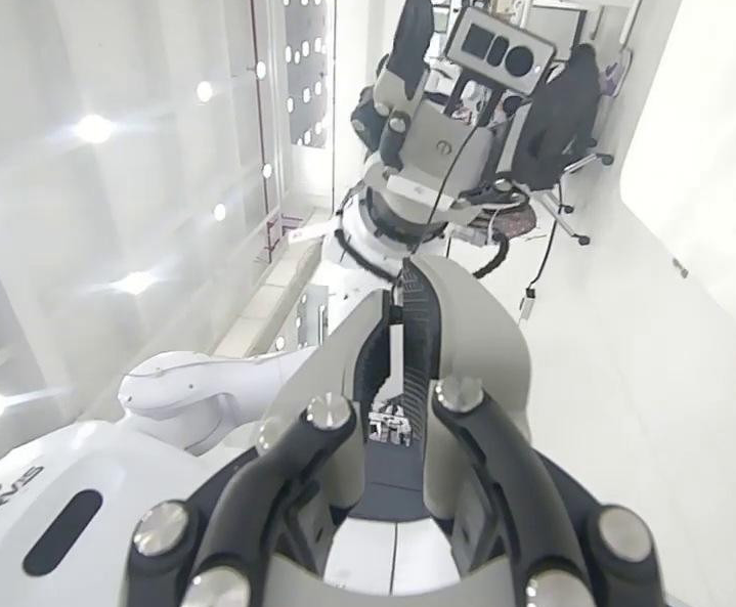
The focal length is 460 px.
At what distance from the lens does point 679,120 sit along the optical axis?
19.58 inches

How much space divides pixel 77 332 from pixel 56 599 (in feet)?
16.683

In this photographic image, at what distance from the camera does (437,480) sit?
0.091 meters

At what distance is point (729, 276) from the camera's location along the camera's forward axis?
0.382 m

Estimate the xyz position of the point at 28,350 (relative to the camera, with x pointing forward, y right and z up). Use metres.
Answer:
(4.331, -3.035, -0.407)

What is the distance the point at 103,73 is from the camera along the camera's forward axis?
4.530m

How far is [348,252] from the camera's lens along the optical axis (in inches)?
11.11

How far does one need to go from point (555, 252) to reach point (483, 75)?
318.5 centimetres

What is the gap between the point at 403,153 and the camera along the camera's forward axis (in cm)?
23.8

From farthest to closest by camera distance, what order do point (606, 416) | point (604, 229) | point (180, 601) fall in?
1. point (604, 229)
2. point (606, 416)
3. point (180, 601)

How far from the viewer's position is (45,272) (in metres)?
4.338

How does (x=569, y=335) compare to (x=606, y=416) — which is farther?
(x=569, y=335)

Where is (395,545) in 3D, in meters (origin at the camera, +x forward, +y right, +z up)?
(0.417, 0.027, -0.215)

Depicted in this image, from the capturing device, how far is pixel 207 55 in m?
5.687

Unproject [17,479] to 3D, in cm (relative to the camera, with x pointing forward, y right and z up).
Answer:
(40.8, -29.0, -14.5)

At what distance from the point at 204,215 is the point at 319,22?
3.372 meters

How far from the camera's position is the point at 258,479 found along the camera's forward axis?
0.078 meters

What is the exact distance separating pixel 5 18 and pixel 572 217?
15.212 feet

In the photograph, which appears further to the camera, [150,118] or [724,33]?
[150,118]

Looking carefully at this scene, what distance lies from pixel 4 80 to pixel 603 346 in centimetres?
482.9

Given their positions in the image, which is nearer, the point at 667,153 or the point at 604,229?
the point at 667,153

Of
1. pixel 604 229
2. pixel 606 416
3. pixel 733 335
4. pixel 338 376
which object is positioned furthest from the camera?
pixel 604 229

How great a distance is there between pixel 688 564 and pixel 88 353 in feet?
16.997
